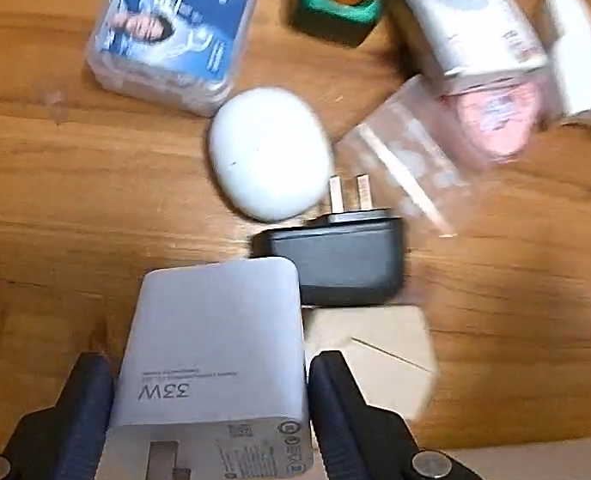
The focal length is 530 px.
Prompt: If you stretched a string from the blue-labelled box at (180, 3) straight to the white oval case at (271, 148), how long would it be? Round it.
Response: about 7 cm

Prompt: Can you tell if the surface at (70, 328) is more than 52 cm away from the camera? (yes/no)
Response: no

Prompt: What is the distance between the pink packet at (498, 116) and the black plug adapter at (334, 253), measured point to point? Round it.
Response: about 11 cm

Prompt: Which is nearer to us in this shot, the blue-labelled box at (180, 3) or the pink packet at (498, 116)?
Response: the blue-labelled box

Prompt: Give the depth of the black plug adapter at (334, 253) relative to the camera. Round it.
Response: about 21 cm

